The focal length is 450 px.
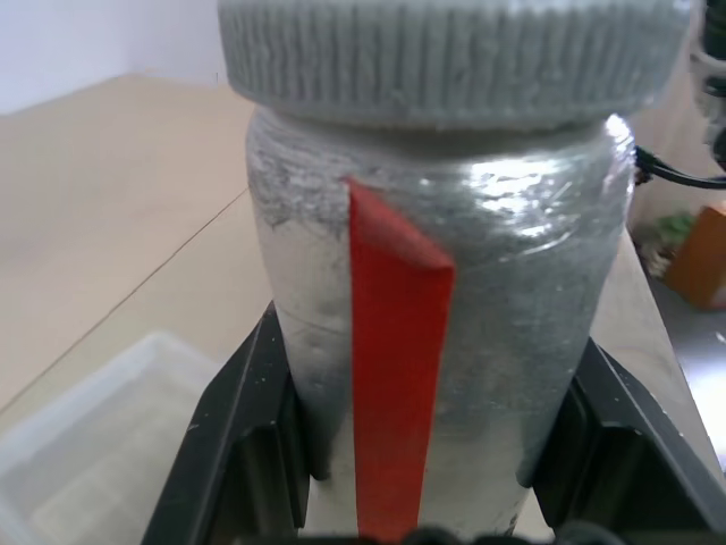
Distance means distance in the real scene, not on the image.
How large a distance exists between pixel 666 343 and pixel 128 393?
319 millimetres

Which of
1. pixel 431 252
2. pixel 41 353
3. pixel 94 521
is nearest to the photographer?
pixel 431 252

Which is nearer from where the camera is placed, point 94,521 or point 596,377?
point 596,377

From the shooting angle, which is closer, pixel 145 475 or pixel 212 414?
pixel 212 414

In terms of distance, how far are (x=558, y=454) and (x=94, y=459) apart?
21.6 centimetres

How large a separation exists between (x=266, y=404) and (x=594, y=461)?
46 millimetres

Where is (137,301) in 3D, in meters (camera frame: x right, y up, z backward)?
(-0.149, -0.018, -0.294)

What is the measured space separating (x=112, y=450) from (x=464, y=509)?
0.200 metres

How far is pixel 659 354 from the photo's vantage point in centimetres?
27.2

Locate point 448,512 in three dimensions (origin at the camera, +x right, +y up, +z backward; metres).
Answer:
(0.013, -0.037, -0.069)

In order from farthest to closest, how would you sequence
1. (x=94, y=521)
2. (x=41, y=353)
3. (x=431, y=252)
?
(x=41, y=353)
(x=94, y=521)
(x=431, y=252)

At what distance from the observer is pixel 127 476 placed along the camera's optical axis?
0.201 metres

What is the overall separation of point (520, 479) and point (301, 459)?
0.034m

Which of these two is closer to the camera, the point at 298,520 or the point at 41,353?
the point at 298,520

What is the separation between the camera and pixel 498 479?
0.066 m

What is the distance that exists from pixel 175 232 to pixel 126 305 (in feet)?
0.296

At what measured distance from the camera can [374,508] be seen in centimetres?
6.9

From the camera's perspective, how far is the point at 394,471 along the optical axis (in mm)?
64

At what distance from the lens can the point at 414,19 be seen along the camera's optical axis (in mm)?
47

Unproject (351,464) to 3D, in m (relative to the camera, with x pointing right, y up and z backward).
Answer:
(-0.002, -0.028, -0.066)

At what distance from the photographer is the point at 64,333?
0.268 m

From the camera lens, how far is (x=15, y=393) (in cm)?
23.1

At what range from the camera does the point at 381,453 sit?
6.2 cm
